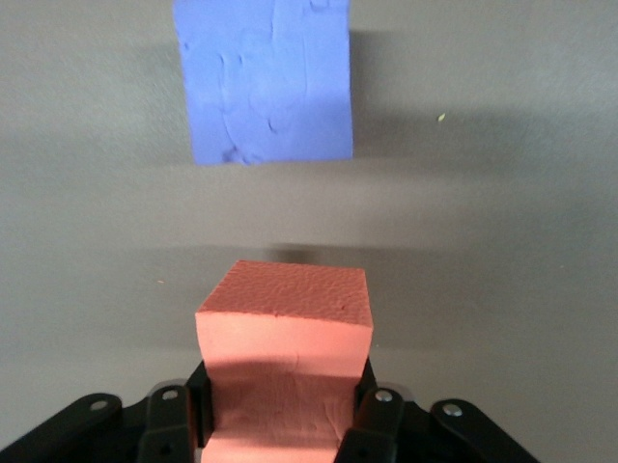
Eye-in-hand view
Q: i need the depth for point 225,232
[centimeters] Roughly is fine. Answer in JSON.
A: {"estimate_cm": 21}
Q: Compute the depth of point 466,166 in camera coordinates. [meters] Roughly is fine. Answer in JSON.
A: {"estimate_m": 0.20}
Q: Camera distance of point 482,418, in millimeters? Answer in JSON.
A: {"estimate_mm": 104}
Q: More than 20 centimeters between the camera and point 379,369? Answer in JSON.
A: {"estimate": true}
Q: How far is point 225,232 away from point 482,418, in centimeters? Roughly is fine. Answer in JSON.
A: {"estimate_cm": 16}
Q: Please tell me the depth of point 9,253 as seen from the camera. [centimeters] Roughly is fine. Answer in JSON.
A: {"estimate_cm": 22}
